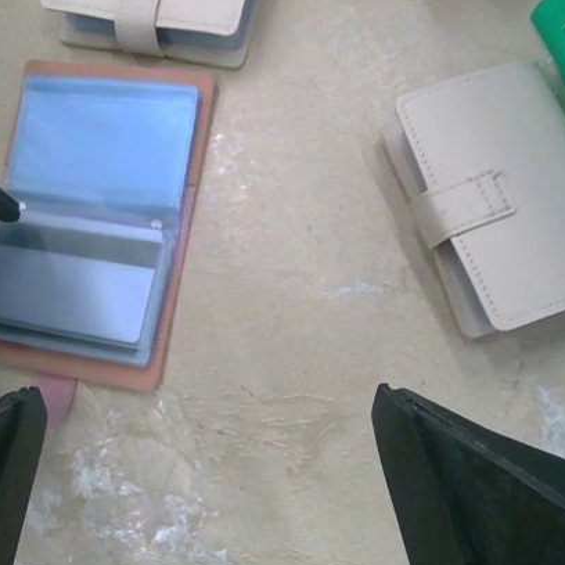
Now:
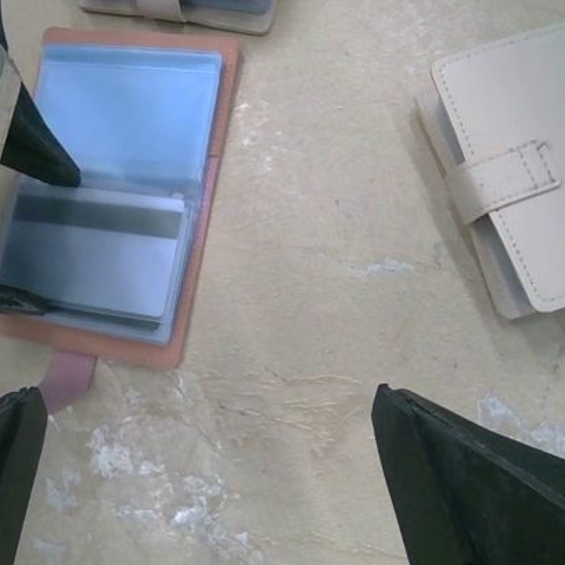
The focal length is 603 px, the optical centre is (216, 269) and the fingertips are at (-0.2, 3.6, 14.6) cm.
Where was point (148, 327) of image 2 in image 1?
[127, 351]
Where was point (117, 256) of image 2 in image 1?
[96, 283]
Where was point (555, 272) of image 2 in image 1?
[513, 292]
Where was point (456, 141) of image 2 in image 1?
[419, 171]
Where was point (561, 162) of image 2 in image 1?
[516, 191]
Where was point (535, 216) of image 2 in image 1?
[493, 241]
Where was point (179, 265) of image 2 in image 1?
[157, 290]
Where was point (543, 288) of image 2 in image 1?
[502, 308]
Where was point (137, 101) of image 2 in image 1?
[116, 132]
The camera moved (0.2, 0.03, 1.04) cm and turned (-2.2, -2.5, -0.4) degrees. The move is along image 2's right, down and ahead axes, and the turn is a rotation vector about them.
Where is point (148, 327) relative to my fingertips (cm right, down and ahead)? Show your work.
Same point in image 1: (127, 351)
Lens distortion: small
Corrected for the turn = (127, 351) rotated by (2.2, 2.5, 0.4) degrees = (154, 327)
Shift in x = 154 − 148 = 6 px, too small to triangulate
Depth ≈ 26.5 cm
Right of the camera = (x − centre x) × depth ÷ focal length = (148 − 216) × 26.5 ÷ 603 = -3.0 cm
Down from the camera = (y − centre y) × depth ÷ focal length = (327 − 269) × 26.5 ÷ 603 = 2.5 cm
From the fingertips = (right, down, depth) − fingertips = (-3.0, 2.5, 26.5) − (-0.2, 3.6, 14.6) = (-2.8, -1.1, 11.9) cm
Would the fingertips close on that exact spot? no
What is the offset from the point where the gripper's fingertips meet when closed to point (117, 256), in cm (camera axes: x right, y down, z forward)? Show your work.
Same point in image 1: (96, 283)
Lens distortion: small
Corrected for the turn = (96, 283) rotated by (2.2, 2.5, 0.4) degrees = (123, 259)
Shift in x = 123 − 117 = 6 px, too small to triangulate
Depth ≈ 27.5 cm
Right of the camera = (x − centre x) × depth ÷ focal length = (117 − 216) × 27.5 ÷ 603 = -4.5 cm
Down from the camera = (y − centre y) × depth ÷ focal length = (256 − 269) × 27.5 ÷ 603 = -0.6 cm
From the fingertips = (right, down, depth) − fingertips = (-4.5, -0.6, 27.5) − (-0.2, 3.6, 14.6) = (-4.3, -4.2, 12.9) cm
Would the fingertips close on that exact spot? no
